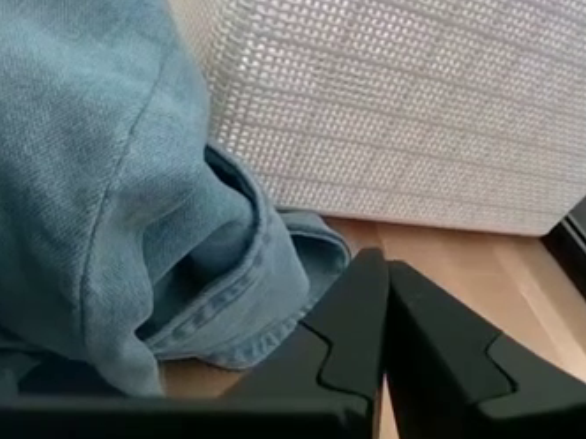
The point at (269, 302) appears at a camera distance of 21.0 centimeters.
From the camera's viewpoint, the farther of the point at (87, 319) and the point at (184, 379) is the point at (184, 379).
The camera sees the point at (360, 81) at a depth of 25.7 centimeters.
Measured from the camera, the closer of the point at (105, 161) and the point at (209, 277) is the point at (105, 161).
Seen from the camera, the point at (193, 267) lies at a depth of 18.5 centimeters.
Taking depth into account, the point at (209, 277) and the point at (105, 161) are 6.1 centimeters apart.
